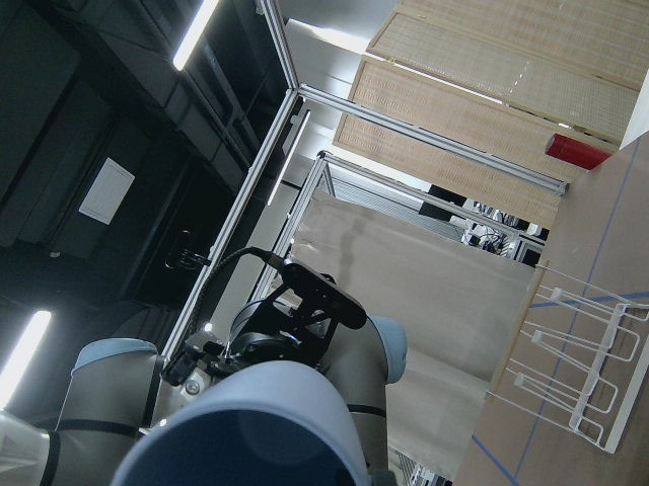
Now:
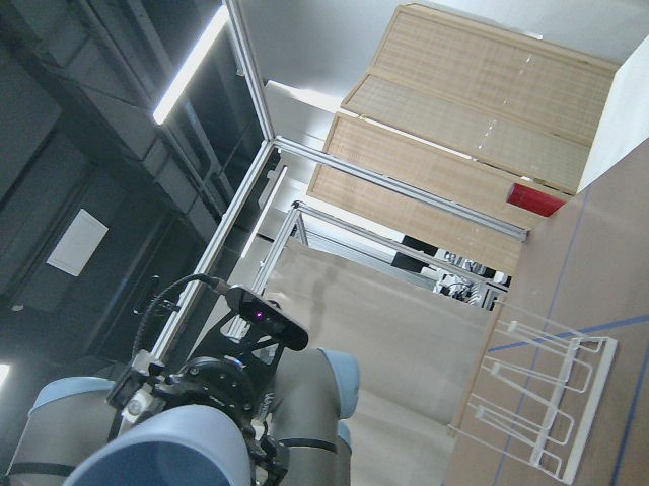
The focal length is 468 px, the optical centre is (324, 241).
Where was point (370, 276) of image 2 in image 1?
[399, 228]
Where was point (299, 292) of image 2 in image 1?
[327, 243]
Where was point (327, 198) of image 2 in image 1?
[353, 148]
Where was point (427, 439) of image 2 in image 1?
[454, 389]
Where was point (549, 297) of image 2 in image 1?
[590, 257]
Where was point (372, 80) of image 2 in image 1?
[400, 19]
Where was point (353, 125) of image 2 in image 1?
[380, 69]
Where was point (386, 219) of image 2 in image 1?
[416, 169]
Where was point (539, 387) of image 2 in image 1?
[579, 352]
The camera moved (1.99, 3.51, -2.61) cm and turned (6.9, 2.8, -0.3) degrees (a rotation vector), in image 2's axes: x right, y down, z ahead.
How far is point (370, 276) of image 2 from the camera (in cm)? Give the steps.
Match in image 1: (399, 228)
Lens distortion: small
Corrected for the turn = (399, 228) rotated by (-6.9, -2.8, 0.3) degrees = (376, 285)
Parallax in y = 285 − 276 = 9 px, too small to triangulate
Depth by eye ≈ 206.8 cm
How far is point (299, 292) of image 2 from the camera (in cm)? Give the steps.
Match in image 1: (327, 243)
Lens distortion: small
Corrected for the turn = (327, 243) rotated by (-6.9, -2.8, 0.3) degrees = (304, 300)
Parallax in y = 300 − 292 = 8 px, too small to triangulate
Depth by eye ≈ 207.1 cm
